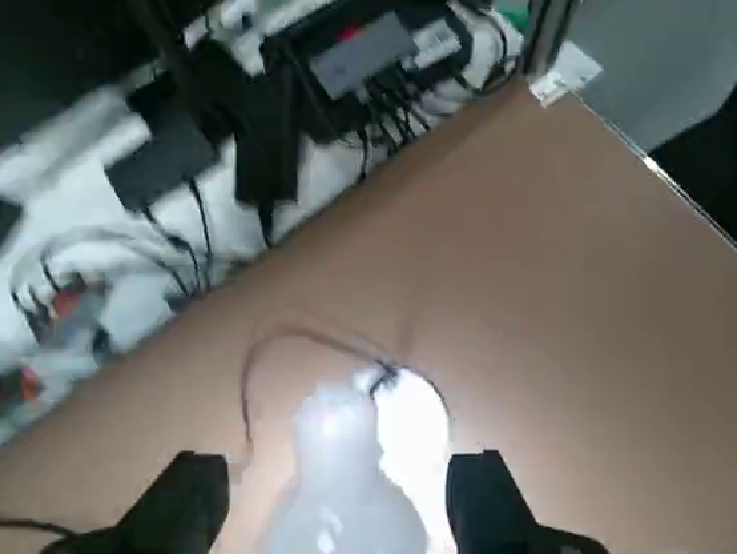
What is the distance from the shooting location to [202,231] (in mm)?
726

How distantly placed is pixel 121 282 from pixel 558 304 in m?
0.584

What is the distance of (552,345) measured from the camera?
0.632 meters

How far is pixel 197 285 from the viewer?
70.0 centimetres

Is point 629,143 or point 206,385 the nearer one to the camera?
point 206,385

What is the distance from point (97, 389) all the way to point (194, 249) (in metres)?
0.222

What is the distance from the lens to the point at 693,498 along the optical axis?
22.35 inches

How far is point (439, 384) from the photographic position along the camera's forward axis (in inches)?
24.77

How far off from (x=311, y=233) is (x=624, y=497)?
1.642 feet

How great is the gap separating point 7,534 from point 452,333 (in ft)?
1.974

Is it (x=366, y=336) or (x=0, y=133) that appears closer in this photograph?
(x=366, y=336)

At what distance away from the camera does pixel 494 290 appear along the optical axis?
65.8 cm

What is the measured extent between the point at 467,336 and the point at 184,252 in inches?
15.82

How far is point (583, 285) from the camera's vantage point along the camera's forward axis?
651mm

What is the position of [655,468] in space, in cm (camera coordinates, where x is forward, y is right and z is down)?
(58.1, 33.3, 22.2)

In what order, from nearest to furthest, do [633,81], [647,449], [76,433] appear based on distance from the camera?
1. [647,449]
2. [76,433]
3. [633,81]

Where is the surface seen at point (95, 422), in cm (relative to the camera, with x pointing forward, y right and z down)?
(65.0, -35.0, 18.7)

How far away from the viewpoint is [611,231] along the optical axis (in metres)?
0.669

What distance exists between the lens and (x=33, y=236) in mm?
739

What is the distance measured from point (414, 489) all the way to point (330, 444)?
0.381 feet

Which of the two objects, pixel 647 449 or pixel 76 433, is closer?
pixel 647 449

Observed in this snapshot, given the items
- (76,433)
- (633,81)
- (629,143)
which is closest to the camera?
(76,433)

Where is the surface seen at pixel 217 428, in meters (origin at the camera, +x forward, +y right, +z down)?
(0.635, -0.188, 0.189)
